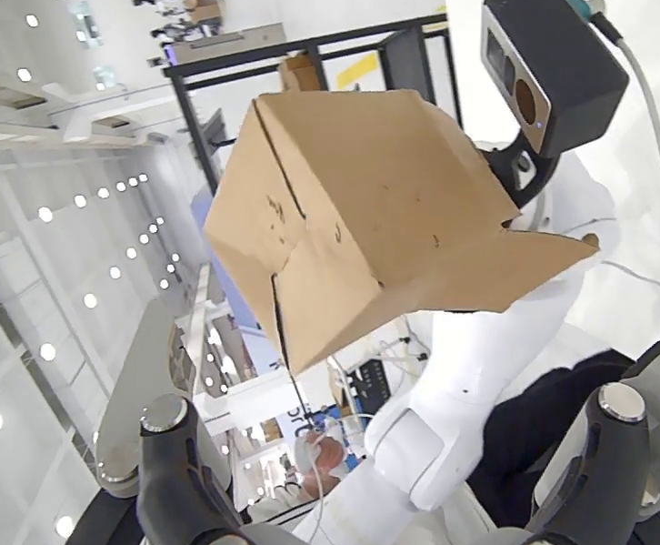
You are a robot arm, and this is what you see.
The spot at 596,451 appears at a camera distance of 68 mm.
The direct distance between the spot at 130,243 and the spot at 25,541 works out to 3182 mm.
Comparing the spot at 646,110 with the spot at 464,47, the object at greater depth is the spot at 464,47.
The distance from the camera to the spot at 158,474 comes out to 81 mm.
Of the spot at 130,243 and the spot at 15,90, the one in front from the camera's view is the spot at 15,90.
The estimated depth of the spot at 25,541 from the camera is 3503 mm.
